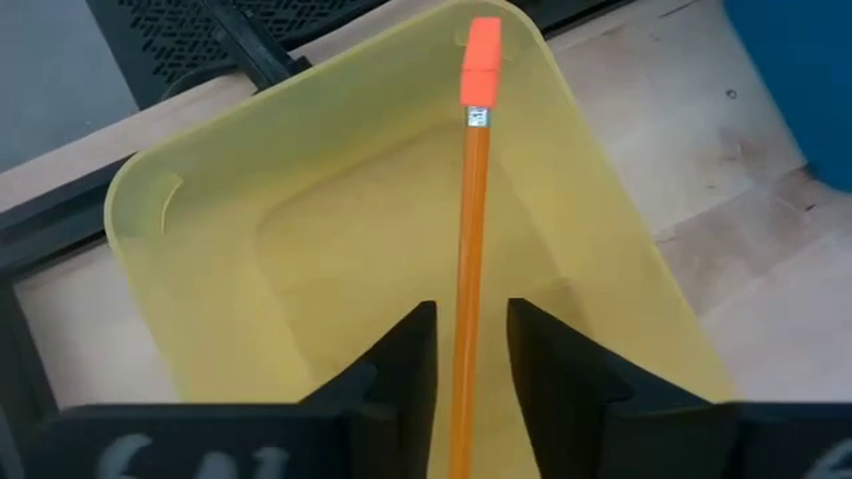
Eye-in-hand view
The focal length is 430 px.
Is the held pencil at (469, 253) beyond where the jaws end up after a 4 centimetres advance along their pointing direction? no
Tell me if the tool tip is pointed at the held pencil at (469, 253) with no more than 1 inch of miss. yes
